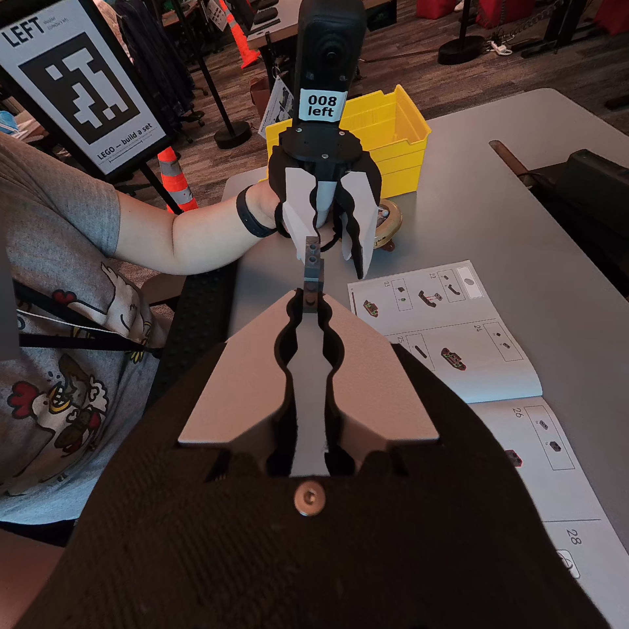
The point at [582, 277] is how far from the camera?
32.2 cm
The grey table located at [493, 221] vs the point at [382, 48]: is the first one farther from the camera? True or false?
False
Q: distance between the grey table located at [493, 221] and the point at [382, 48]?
400.6 cm
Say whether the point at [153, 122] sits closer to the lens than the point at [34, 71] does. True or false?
False
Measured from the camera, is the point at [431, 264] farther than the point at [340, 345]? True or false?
True
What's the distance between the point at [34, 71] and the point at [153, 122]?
21.8 cm
